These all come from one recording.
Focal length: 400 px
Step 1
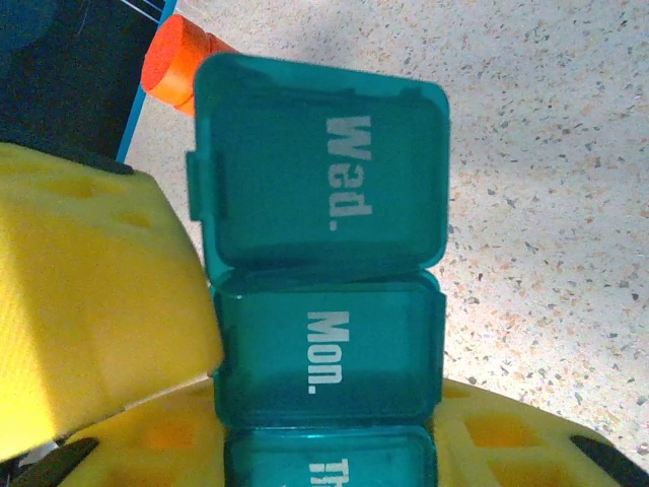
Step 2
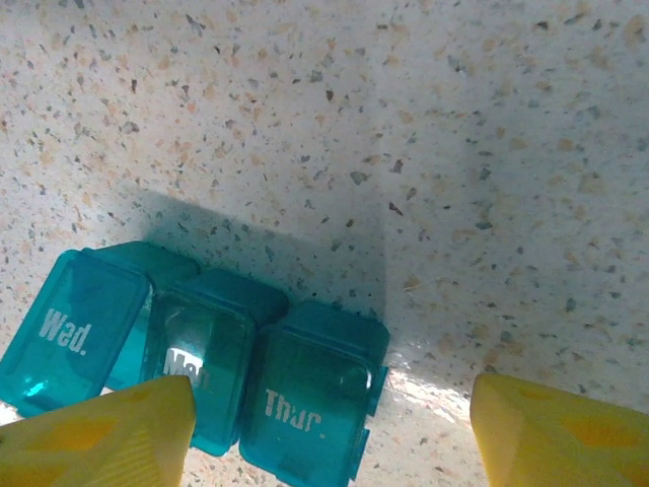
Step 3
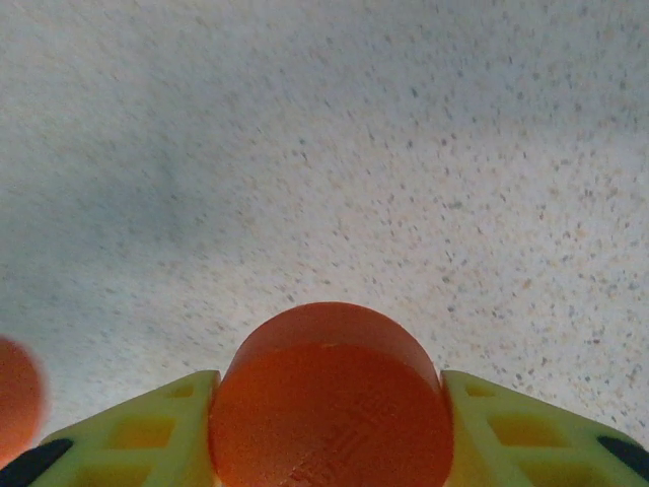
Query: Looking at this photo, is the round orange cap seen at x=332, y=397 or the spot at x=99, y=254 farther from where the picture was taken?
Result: The spot at x=99, y=254, by depth.
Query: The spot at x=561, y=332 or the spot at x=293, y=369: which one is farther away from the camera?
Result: The spot at x=561, y=332 is the farther one.
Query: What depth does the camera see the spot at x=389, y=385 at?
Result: It's roughly 7.3 centimetres from the lens.
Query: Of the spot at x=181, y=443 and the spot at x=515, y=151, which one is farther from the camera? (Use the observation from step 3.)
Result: It would be the spot at x=515, y=151.
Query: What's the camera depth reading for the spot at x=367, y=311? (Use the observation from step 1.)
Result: Roughly 6.6 centimetres from the viewpoint.
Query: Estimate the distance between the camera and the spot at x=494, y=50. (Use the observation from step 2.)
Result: Estimated at 8.4 centimetres.
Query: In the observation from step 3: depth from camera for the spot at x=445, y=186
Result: It's about 23.7 centimetres away.
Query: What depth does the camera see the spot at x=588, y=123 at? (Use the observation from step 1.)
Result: The spot at x=588, y=123 sits about 17.2 centimetres away.
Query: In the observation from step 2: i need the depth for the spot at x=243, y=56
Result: Its depth is about 10.2 centimetres.
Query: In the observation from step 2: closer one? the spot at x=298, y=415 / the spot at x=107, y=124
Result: That's the spot at x=298, y=415.
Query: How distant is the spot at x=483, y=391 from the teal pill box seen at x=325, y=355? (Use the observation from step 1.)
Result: I get 3.6 centimetres.
